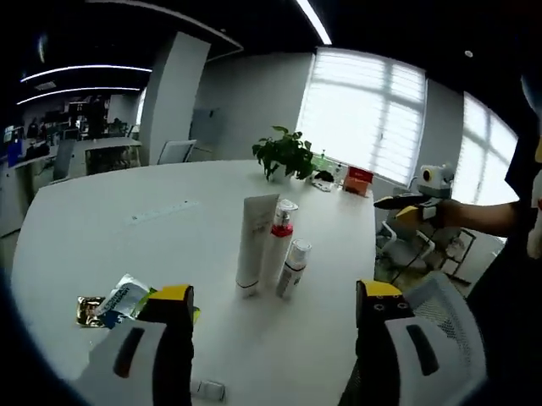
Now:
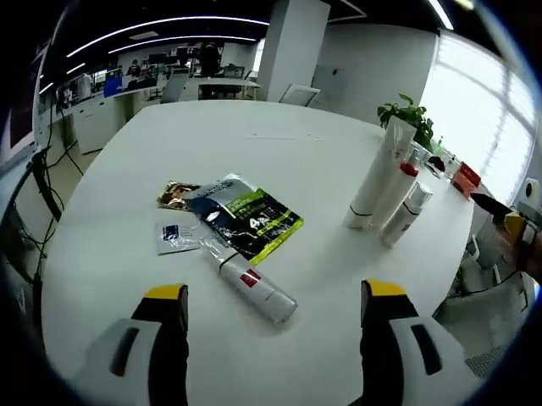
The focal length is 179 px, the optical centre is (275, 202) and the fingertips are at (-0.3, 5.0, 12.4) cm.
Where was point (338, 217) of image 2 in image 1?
[230, 291]
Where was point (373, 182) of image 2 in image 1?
[247, 256]
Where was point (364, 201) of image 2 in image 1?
[246, 273]
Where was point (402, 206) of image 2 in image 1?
[285, 266]
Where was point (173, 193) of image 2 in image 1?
[85, 310]
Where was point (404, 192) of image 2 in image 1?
[284, 252]
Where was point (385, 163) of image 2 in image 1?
[252, 241]
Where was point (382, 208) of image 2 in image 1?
[268, 270]
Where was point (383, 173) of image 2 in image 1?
[254, 248]
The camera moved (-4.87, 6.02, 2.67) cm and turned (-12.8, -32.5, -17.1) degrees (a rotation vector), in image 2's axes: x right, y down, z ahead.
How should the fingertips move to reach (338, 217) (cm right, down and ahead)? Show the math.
Match in image 1: (230, 291)
Lens distortion: too large to triangulate
Estimated depth ≈ 29.4 cm
Right of the camera ≈ 10.9 cm
Down from the camera ≈ 2.6 cm
From the fingertips = (right, down, depth) - fingertips = (10.9, 2.6, 29.4) - (-0.3, 5.0, 12.4) = (11.2, -2.4, 17.0) cm
Between the fingers? no
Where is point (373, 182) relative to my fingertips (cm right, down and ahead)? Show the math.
Match in image 1: (247, 256)
Lens distortion: too large to triangulate
Estimated depth ≈ 22.2 cm
Right of the camera ≈ 13.6 cm
Down from the camera ≈ -2.8 cm
From the fingertips = (right, down, depth) - fingertips = (13.6, -2.8, 22.2) - (-0.3, 5.0, 12.4) = (13.9, -7.8, 9.8) cm
Between the fingers? no
